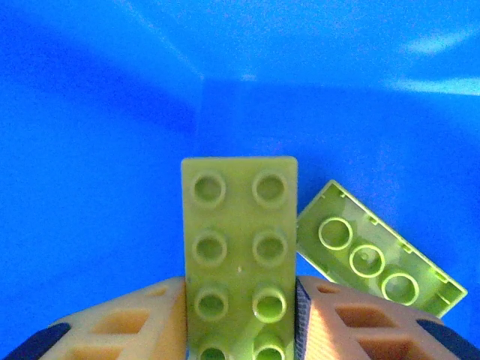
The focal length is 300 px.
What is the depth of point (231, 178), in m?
0.075
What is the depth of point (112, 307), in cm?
7.0
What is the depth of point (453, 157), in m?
0.119
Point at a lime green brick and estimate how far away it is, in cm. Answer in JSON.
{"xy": [238, 199], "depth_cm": 7.6}
